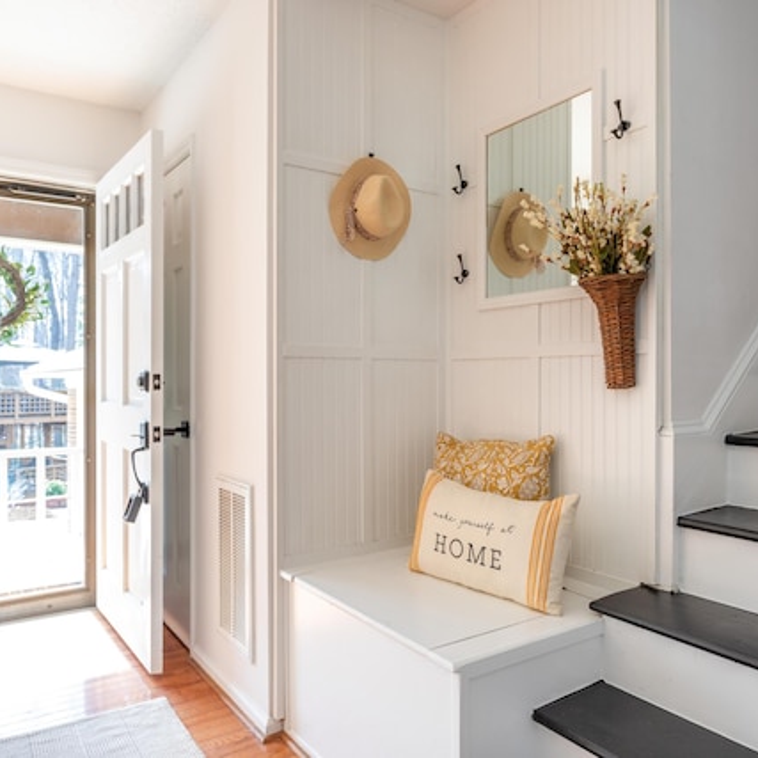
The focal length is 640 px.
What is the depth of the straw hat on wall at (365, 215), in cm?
223.8
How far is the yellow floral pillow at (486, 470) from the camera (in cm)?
203.3
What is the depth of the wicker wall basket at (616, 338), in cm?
174.5
